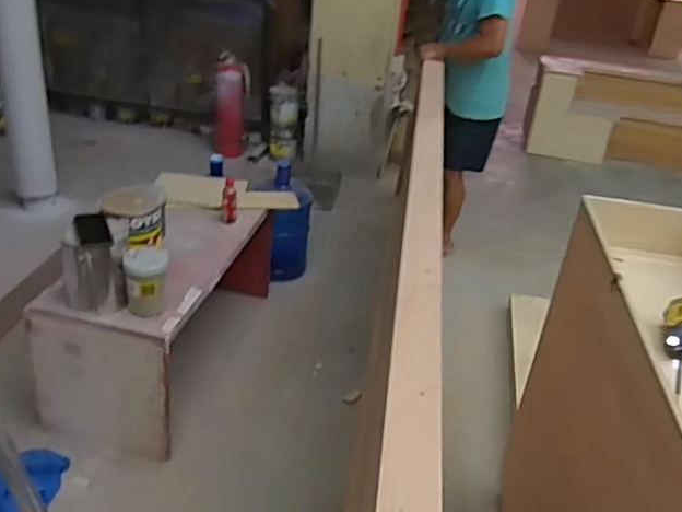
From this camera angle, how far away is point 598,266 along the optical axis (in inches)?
45.30

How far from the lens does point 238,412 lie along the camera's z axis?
197.7cm

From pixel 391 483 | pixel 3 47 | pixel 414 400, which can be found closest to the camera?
pixel 391 483

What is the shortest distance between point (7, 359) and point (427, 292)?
55.57 inches

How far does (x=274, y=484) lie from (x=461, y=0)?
1.73 m

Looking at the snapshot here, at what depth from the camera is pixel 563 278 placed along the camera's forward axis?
1409 millimetres

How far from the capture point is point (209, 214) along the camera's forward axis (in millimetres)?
2088

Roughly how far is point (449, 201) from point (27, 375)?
5.485ft

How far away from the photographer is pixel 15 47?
2249 mm

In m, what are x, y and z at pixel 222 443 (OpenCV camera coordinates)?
(-0.341, 0.540, 1.849)

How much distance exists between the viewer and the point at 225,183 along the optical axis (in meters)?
2.10

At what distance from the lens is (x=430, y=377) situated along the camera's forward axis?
36.20 inches

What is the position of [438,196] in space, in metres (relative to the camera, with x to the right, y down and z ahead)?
(0.216, -0.131, 1.409)

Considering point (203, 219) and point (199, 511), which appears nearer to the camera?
point (199, 511)

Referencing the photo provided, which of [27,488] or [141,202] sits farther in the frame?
[141,202]

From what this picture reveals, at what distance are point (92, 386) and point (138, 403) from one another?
12.5cm

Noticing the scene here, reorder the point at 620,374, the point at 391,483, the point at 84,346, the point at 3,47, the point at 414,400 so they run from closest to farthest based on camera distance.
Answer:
the point at 391,483
the point at 414,400
the point at 620,374
the point at 84,346
the point at 3,47

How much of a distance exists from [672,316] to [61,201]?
240.7 cm

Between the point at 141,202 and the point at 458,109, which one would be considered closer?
the point at 141,202

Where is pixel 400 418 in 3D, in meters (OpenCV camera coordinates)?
(0.079, 0.215, 0.848)

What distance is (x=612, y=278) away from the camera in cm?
108.7

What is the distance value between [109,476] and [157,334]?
1.290 feet

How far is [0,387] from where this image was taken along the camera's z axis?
1.87 metres
